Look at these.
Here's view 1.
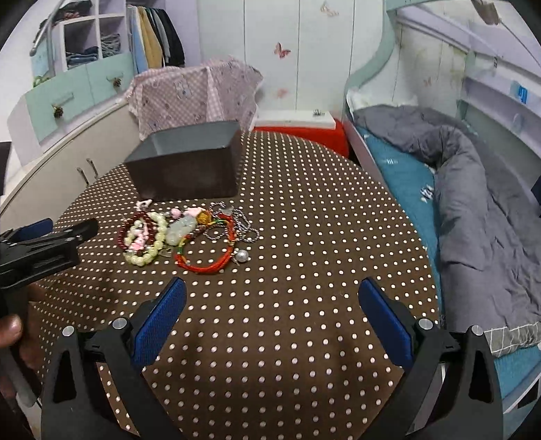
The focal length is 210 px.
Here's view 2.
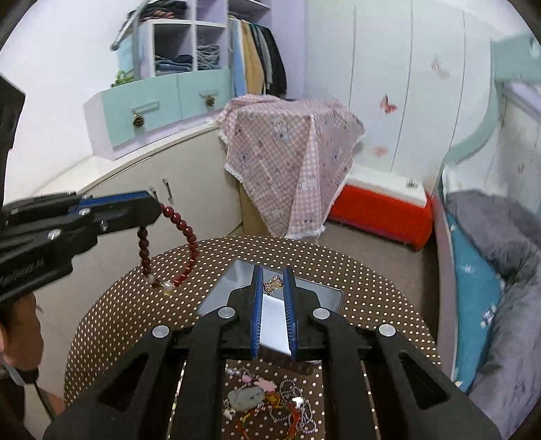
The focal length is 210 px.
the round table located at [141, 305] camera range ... 27.2 cm.
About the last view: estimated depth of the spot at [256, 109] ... 92.4 cm.
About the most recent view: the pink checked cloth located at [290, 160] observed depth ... 93.4 cm.
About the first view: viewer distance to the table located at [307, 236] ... 21.1 cm.
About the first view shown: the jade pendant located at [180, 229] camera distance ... 21.4 cm.
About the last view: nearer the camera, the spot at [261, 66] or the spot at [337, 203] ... The spot at [261, 66].
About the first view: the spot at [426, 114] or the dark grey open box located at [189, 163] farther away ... The spot at [426, 114].
